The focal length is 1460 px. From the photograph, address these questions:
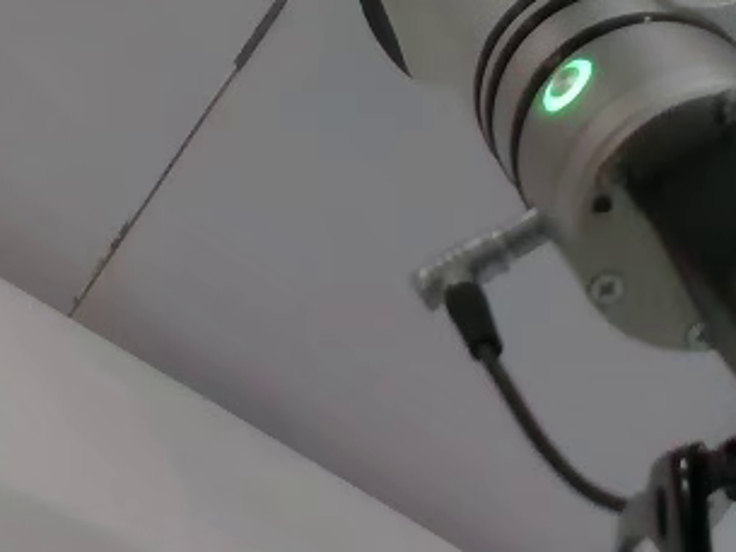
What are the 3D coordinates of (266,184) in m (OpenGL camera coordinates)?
(-0.053, 0.048, -0.754)

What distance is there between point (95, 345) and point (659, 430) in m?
0.315

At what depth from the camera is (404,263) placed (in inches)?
30.57

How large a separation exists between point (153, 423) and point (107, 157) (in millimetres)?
137

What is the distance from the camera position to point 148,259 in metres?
0.762

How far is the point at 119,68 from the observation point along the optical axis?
72.8 centimetres

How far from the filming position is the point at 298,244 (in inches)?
30.20

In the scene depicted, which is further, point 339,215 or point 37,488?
point 339,215

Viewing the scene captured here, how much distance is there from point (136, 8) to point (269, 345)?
0.194 meters

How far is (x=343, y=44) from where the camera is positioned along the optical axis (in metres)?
0.733

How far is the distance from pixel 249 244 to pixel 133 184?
0.223 feet

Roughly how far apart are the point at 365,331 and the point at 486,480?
0.374ft

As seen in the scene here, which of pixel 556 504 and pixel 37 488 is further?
pixel 556 504

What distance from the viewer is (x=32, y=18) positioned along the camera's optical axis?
2.347 ft

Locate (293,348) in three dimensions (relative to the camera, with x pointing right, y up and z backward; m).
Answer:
(-0.040, -0.039, -0.787)

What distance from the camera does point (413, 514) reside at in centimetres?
82.7

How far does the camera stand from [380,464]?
81.6cm

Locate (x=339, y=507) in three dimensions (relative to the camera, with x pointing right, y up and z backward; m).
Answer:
(-0.015, -0.120, -0.771)

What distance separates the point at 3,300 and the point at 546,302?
0.286 metres

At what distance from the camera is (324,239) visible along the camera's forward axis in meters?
0.768
